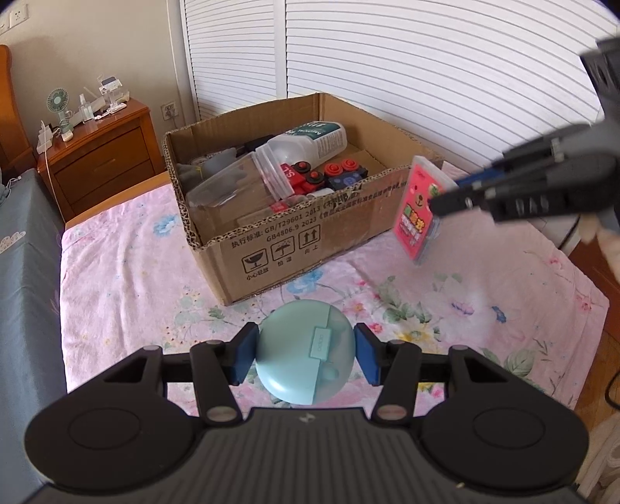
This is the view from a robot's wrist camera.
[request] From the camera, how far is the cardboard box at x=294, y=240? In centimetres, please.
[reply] 22.6
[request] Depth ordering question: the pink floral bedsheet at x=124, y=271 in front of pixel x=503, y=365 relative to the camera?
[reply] no
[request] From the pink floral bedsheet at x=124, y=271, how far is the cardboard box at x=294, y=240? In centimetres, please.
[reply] 19.3
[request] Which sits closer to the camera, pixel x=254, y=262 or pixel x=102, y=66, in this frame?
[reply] pixel x=254, y=262
